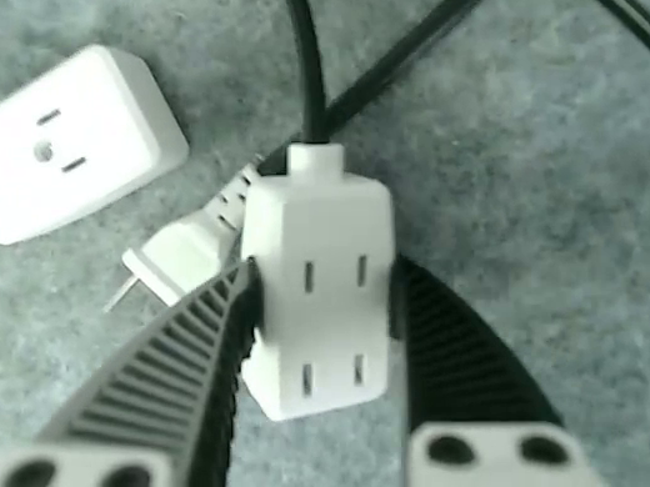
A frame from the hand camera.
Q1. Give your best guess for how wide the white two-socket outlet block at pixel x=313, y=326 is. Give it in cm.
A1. The physical width of the white two-socket outlet block at pixel x=313, y=326 comes out to 2.5 centimeters.

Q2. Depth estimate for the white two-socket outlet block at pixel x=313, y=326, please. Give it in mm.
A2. The white two-socket outlet block at pixel x=313, y=326 appears at a camera distance of 107 millimeters.

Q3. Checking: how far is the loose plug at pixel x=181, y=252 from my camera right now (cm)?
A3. The camera sees the loose plug at pixel x=181, y=252 at a depth of 12.6 centimeters.

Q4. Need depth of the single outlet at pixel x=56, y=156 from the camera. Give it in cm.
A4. The single outlet at pixel x=56, y=156 sits 12.1 centimeters from the camera.

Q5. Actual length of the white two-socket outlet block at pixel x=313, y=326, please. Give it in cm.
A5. Taking its longest dimension, the white two-socket outlet block at pixel x=313, y=326 measures about 5.1 centimeters.

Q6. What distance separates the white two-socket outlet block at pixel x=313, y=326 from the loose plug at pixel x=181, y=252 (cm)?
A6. The straight-line distance between the white two-socket outlet block at pixel x=313, y=326 and the loose plug at pixel x=181, y=252 is 3.7 centimeters.

